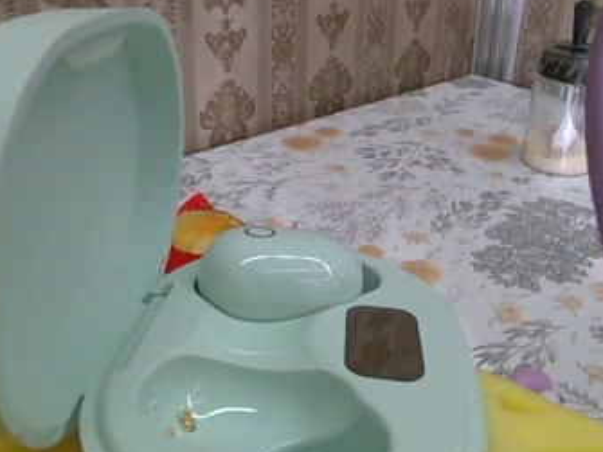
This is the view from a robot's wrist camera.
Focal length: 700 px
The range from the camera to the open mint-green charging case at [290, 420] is 72mm.
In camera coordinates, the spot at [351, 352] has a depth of 77mm.
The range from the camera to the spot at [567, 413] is 78mm.
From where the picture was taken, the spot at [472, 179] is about 621mm away.
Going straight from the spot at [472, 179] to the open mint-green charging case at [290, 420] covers 573mm.
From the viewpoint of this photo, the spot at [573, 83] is 594mm away.
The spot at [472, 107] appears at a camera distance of 794mm.
